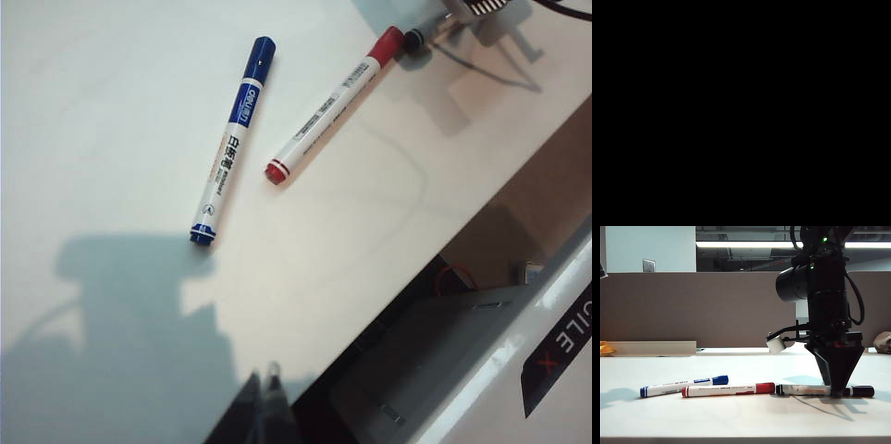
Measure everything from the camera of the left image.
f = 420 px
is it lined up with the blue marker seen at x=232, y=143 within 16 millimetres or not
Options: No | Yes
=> No
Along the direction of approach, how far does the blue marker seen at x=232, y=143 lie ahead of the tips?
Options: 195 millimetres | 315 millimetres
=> 195 millimetres
